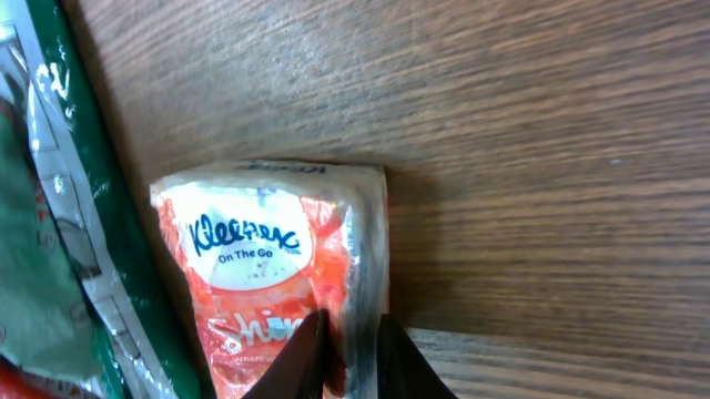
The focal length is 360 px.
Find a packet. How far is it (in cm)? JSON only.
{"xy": [274, 225], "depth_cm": 8.2}
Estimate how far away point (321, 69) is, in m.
0.09
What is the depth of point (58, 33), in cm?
11.4
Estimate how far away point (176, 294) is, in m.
0.15
